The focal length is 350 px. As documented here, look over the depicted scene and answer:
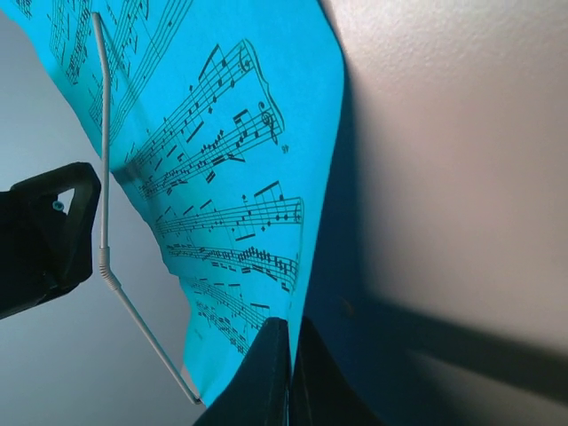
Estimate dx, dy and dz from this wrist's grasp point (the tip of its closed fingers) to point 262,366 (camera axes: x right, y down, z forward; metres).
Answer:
(-0.005, -0.005, -0.030)

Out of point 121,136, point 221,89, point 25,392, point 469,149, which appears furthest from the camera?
point 25,392

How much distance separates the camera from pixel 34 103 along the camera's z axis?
520 millimetres

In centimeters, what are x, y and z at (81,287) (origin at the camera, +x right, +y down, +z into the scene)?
(-34.4, 12.8, 58.7)

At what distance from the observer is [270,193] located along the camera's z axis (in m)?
0.10

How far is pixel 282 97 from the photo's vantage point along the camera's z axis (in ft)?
0.27

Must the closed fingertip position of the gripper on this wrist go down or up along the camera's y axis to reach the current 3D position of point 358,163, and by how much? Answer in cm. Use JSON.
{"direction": "up", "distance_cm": 4.6}

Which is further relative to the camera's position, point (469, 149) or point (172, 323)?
point (172, 323)

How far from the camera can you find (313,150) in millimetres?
83

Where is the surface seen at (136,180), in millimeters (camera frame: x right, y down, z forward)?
(-85, -19, 200)

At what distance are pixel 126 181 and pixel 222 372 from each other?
126 mm

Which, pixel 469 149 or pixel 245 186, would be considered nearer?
pixel 469 149

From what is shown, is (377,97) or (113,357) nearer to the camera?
(377,97)

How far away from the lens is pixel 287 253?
105mm

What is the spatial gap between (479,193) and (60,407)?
2.433 feet

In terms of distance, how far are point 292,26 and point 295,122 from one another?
0.068 feet

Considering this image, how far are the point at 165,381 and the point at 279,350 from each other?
0.69 m

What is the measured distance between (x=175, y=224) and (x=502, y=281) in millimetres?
155

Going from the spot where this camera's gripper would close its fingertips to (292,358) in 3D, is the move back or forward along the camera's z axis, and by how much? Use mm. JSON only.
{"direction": "back", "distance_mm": 20}

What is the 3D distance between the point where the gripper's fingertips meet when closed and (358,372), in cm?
3.3

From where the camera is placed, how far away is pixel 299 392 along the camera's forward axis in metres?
0.07

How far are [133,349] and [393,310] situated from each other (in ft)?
2.15

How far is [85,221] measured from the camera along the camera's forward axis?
178 millimetres

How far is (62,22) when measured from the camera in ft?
0.56

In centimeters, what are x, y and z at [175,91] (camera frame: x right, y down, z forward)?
(-3.8, -4.3, 12.1)

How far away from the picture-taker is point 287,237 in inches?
4.04

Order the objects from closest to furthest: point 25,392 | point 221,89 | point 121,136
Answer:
point 221,89 → point 121,136 → point 25,392
